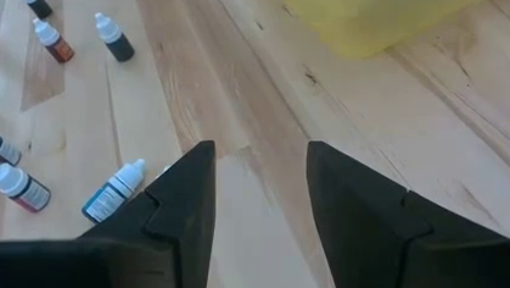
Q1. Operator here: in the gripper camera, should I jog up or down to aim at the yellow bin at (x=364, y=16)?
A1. Up.

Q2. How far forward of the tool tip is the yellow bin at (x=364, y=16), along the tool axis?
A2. 13 centimeters from the fingertips.

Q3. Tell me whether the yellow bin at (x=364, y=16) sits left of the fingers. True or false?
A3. false

